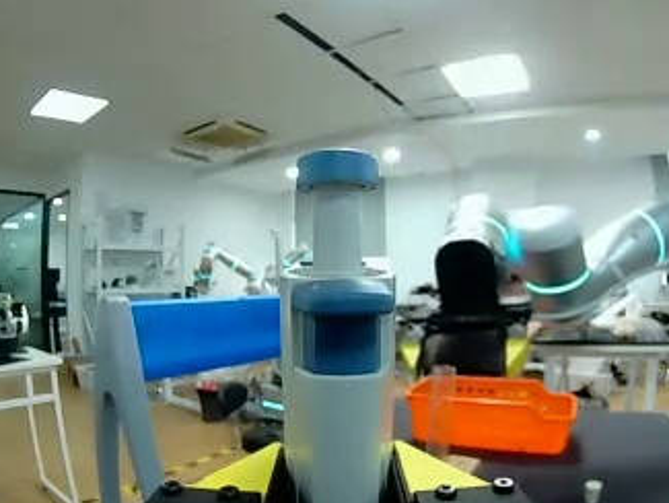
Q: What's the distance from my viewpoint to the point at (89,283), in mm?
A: Approximately 4264 millimetres.
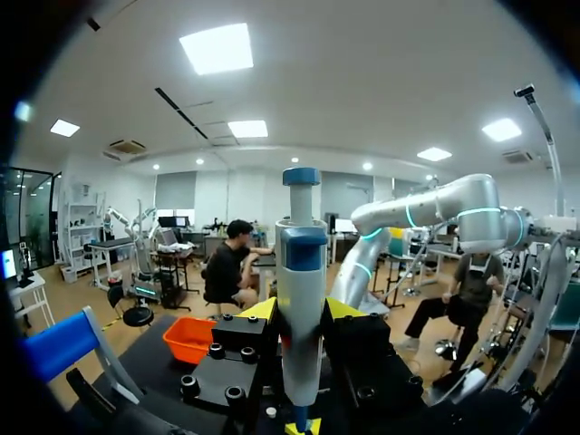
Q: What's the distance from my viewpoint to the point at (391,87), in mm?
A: Approximately 1519 millimetres.
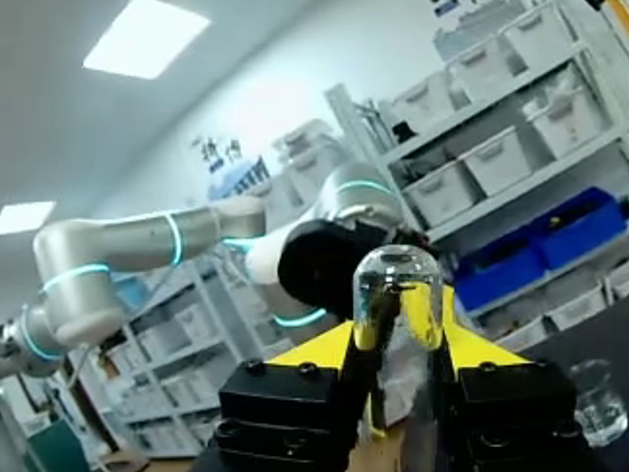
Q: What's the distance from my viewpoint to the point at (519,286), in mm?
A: Approximately 1653 millimetres.
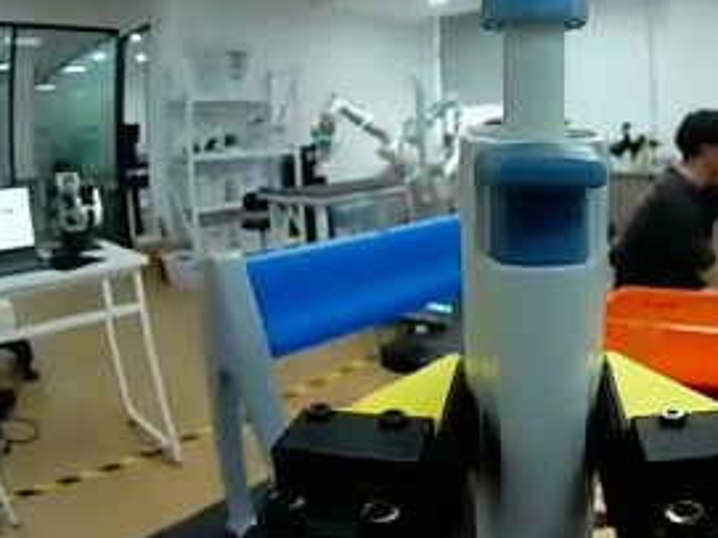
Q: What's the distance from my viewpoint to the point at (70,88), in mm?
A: Approximately 5136 millimetres.
